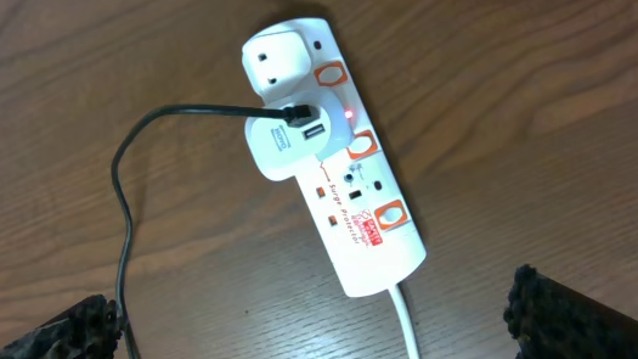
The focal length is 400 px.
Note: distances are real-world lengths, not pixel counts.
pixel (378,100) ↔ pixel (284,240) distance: 13.3 cm.
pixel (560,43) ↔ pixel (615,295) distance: 18.2 cm.
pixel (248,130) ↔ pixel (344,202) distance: 8.6 cm.
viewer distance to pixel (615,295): 29.1 cm.
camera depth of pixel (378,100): 30.3 cm.
